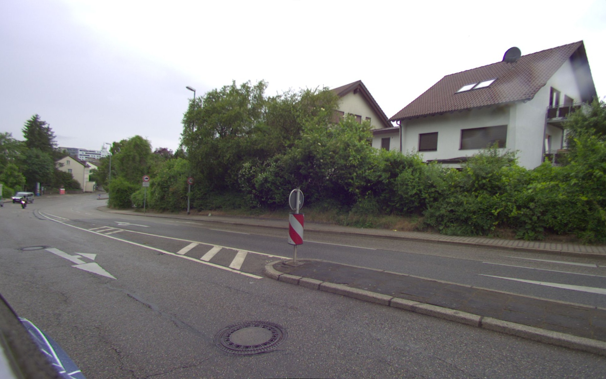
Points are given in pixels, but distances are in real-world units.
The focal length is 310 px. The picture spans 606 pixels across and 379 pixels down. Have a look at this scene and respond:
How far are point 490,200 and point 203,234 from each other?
11.4 m

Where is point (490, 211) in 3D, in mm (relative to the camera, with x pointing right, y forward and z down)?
(7224, 11859, 847)

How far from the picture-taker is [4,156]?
72530 millimetres

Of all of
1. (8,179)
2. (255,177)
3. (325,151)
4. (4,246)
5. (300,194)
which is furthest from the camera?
(8,179)

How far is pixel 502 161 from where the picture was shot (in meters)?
12.2

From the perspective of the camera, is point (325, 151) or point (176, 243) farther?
point (325, 151)

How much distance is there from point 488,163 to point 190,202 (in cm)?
2199

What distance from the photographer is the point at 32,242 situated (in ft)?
34.7

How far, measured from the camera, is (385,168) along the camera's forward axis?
15.2m

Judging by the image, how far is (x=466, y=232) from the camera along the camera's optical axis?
40.2ft

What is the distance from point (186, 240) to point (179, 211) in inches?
703

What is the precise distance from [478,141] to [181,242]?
19.5 m

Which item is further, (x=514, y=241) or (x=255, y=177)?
(x=255, y=177)

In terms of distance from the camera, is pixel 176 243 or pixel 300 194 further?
pixel 300 194

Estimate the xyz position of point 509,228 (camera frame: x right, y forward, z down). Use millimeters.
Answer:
(7839, 11661, 1427)

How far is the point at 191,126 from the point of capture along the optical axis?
2470 centimetres

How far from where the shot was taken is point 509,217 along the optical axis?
11.5 metres

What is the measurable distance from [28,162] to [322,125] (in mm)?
89783

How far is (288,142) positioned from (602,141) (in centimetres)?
1316

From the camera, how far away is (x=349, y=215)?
55.2 ft

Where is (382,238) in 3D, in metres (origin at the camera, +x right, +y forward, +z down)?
(3.37, 12.56, 1.95)

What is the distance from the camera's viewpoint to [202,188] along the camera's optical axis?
84.6 feet

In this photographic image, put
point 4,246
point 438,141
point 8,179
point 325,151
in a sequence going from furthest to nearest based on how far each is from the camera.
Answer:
point 8,179, point 438,141, point 325,151, point 4,246
